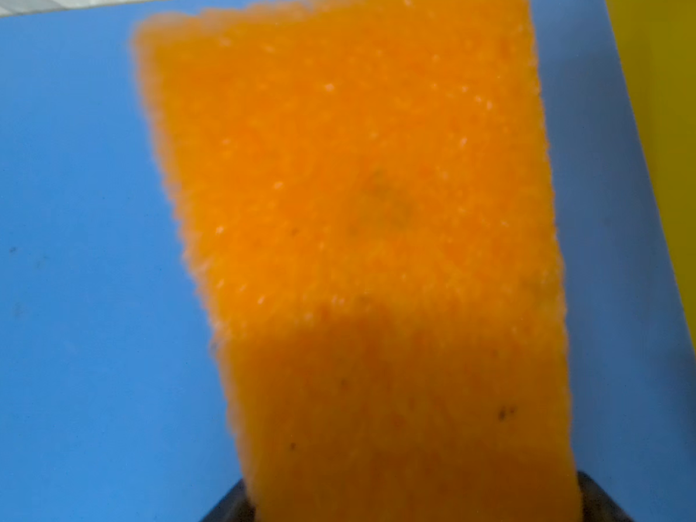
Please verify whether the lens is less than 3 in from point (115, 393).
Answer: No.
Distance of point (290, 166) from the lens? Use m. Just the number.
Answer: 0.076
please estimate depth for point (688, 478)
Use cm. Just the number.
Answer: 9.1
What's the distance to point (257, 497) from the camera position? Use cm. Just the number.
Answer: 7.8
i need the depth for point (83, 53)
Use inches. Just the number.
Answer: 6.9
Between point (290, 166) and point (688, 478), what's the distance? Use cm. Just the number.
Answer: 12.3
